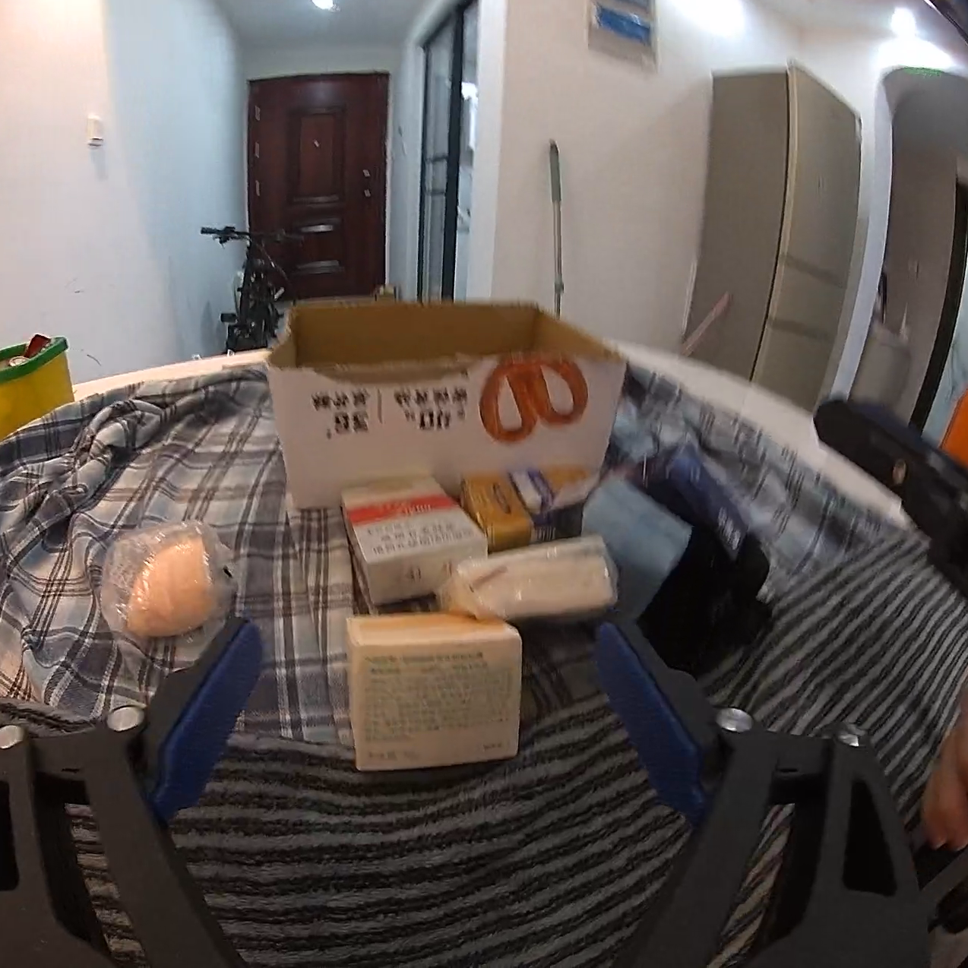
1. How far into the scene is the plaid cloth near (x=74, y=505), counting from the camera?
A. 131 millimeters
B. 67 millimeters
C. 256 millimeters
C. 256 millimeters
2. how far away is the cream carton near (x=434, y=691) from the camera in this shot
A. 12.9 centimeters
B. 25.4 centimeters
A. 12.9 centimeters
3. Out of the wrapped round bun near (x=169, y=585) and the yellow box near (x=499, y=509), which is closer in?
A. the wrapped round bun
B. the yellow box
A. the wrapped round bun
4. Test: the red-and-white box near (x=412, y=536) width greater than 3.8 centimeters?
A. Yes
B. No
A. Yes
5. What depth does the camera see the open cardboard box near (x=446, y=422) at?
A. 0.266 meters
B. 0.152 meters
A. 0.266 meters
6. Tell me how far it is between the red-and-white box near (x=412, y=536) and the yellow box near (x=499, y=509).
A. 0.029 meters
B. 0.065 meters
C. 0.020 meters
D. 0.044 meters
B. 0.065 meters
